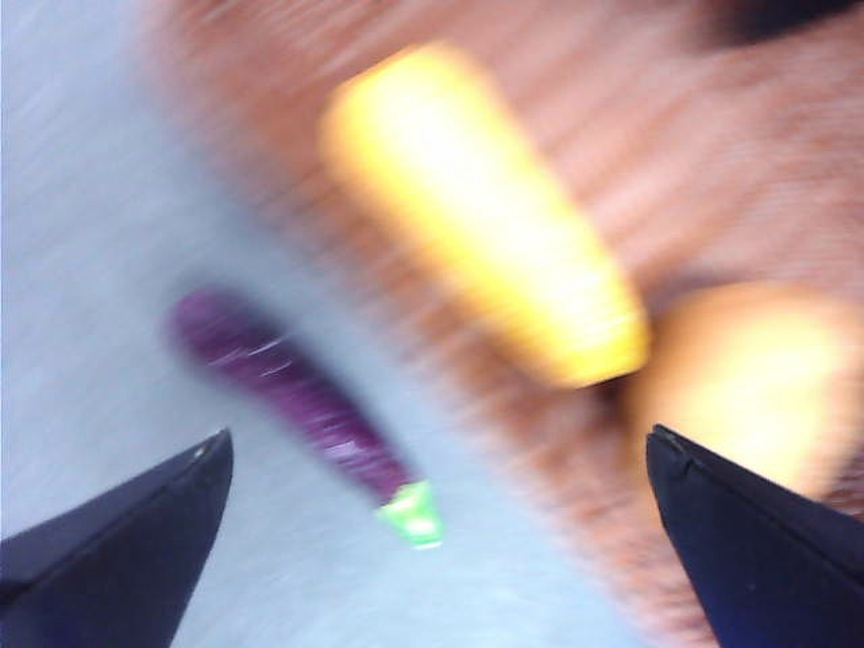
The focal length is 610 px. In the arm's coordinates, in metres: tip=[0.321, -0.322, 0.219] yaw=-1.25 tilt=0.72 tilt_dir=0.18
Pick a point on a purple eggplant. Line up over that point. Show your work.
Purple eggplant: at (223, 331)
Spot straight below the gripper: (399, 510)
Error right in the picture ≈ -0.089 m
Error up in the picture ≈ 0.082 m
Picture right, in the arm's axes = (cos(yaw), sin(yaw)) = (cos(-1.25), sin(-1.25)) = (0.315, -0.949)
Picture up, in the arm's axes = (-sin(yaw), cos(yaw)) = (0.949, 0.315)
Move = error right × picture right + error up × picture up = -0.089 × (0.315, -0.949) + 0.082 × (0.949, 0.315) = (0.050, 0.110) m
Goal = tip + move = (0.321, -0.322) + (0.050, 0.110) = (0.371, -0.212) m
Length of the move = √(0.050² + 0.110²) = 0.121 m
Lined up before moving (within 0.02 m)? 0.121 ≥ 0.02, so no
